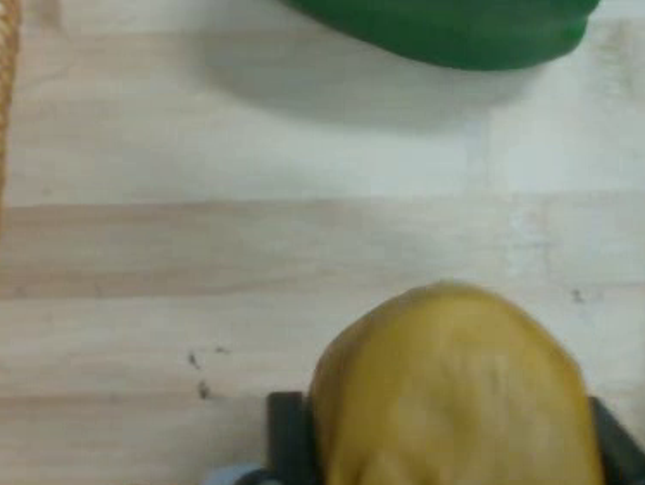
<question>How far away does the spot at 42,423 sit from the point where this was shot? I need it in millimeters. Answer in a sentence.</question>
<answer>The distance between the lens and the spot at 42,423 is 244 mm.</answer>
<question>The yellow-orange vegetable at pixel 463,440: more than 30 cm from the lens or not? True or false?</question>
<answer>false</answer>
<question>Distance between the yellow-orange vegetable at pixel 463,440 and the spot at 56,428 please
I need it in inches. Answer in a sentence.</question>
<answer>The vector from the yellow-orange vegetable at pixel 463,440 to the spot at 56,428 has a length of 5 in.</answer>
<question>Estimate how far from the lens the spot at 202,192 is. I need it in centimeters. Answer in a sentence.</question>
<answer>Looking through the camera, the spot at 202,192 is about 26 cm away.</answer>
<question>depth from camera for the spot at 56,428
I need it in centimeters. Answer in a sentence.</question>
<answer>Looking through the camera, the spot at 56,428 is about 24 cm away.</answer>
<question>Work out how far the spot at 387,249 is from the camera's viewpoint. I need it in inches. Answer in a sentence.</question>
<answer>From the lens, the spot at 387,249 is about 10 in away.</answer>
